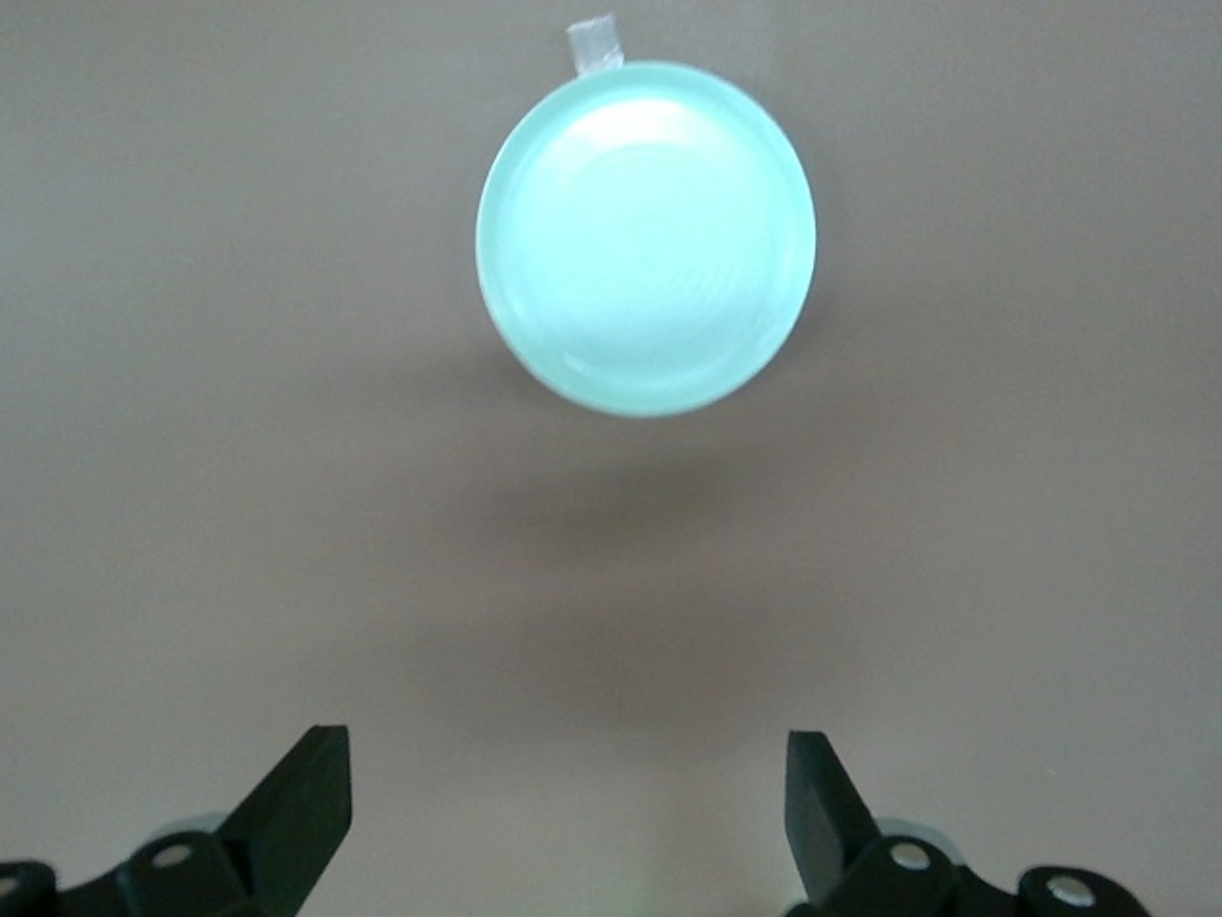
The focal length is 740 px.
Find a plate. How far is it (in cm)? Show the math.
Pixel: (646, 220)
Endpoints: (646, 63), (646, 415)
Size in pixels = 415 - 63 = 352 px
Actual size ≈ 18.6 cm
Distance from the camera = focal length * actual size / size in pixels = 740 * 18.6 / 352 = 39.1 cm
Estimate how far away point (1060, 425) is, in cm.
44.6
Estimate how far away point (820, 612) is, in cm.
48.9
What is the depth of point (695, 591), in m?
0.484
